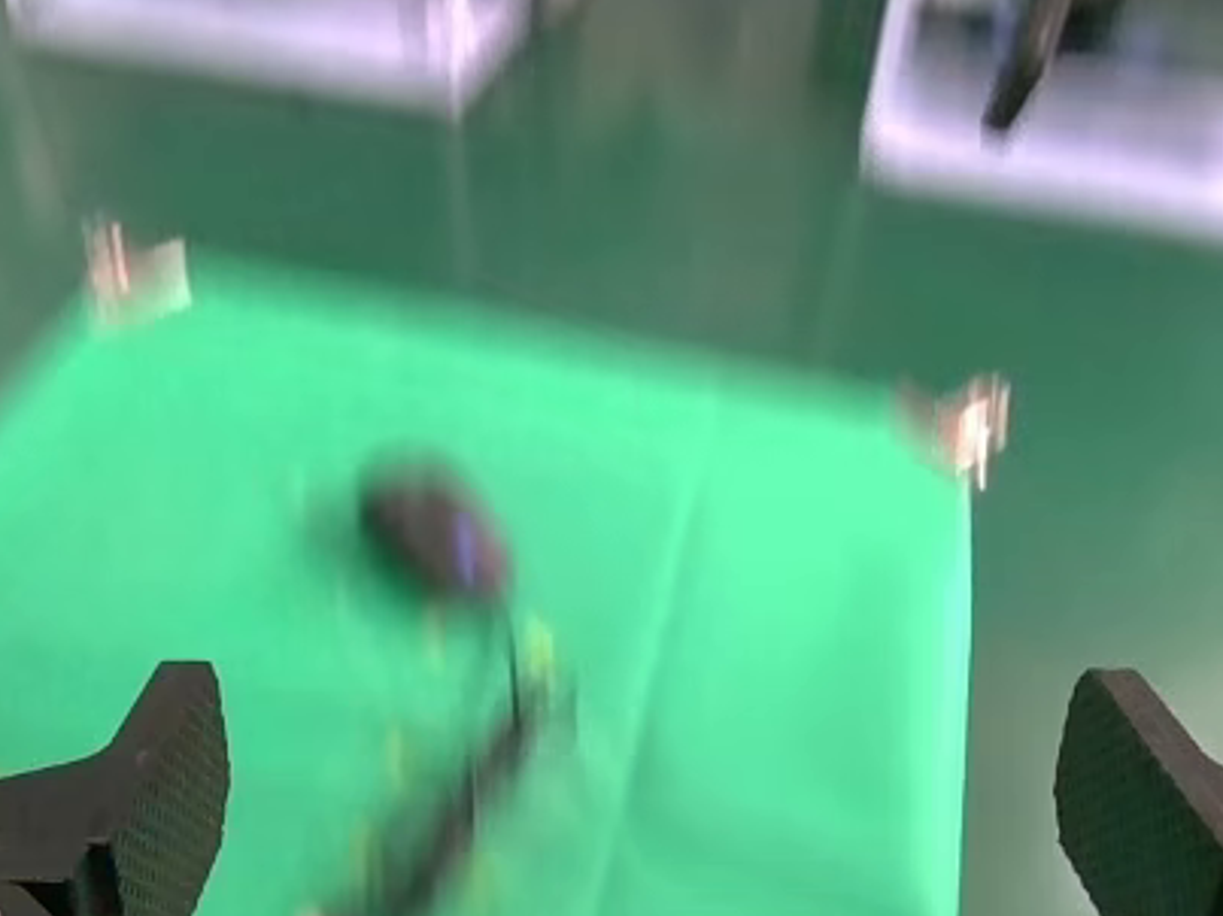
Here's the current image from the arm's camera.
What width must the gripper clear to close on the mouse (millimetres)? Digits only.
63

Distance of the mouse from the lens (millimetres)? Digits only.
620

